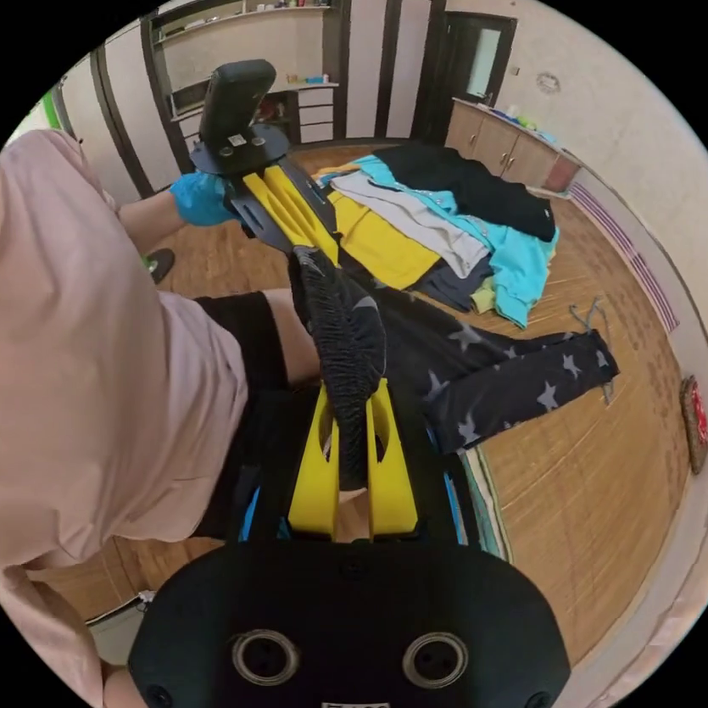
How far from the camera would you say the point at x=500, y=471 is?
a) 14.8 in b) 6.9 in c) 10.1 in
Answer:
a
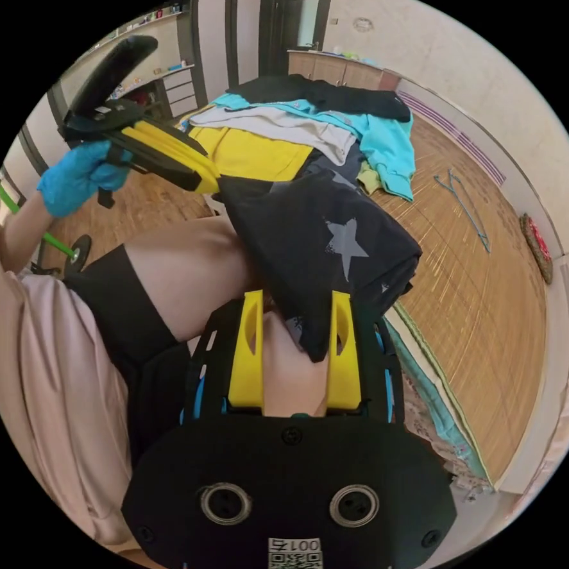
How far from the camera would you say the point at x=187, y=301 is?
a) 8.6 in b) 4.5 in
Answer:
a
